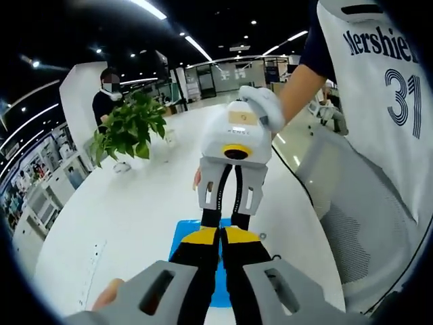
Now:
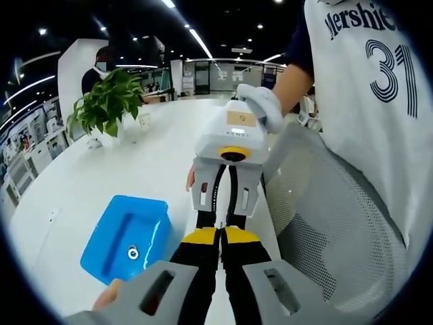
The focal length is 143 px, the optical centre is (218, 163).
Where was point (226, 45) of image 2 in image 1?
[223, 45]
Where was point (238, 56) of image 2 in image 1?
[237, 54]
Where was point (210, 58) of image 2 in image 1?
[210, 61]
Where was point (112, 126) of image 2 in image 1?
[143, 149]
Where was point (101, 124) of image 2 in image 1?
[131, 149]
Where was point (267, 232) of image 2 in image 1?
[315, 226]
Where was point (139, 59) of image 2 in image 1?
[140, 73]
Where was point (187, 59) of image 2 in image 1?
[188, 66]
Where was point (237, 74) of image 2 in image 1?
[239, 71]
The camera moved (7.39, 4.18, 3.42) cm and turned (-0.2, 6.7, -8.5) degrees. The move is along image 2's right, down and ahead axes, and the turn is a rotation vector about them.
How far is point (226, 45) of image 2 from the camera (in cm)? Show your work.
Same point in image 1: (223, 45)
Lens distortion: too large to triangulate
Depth by eye ≈ 389.4 cm
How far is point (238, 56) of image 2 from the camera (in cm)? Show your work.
Same point in image 1: (237, 54)
Lens distortion: too large to triangulate
Depth by eye ≈ 480.9 cm
